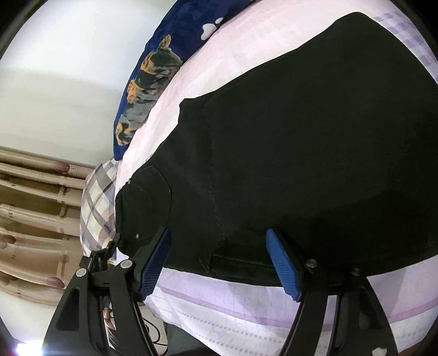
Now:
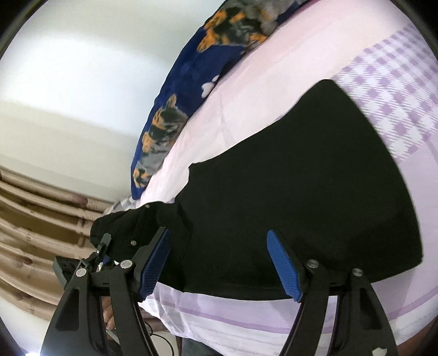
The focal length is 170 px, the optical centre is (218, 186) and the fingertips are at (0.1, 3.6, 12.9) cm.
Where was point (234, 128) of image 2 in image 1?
[240, 61]
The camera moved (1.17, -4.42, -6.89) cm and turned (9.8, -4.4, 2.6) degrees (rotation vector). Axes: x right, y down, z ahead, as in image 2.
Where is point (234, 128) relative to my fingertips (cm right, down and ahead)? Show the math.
Match in image 1: (240, 61)
Lens distortion: too large to triangulate
Estimated depth: about 27.8 cm
Right of the camera: about 2.8 cm
Down from the camera: about -9.8 cm
From the fingertips = (right, down, depth) - fingertips = (2.8, -9.8, 27.8) - (0.1, 3.6, 12.9) = (2.7, -13.4, 14.9) cm
Between the fingers? no
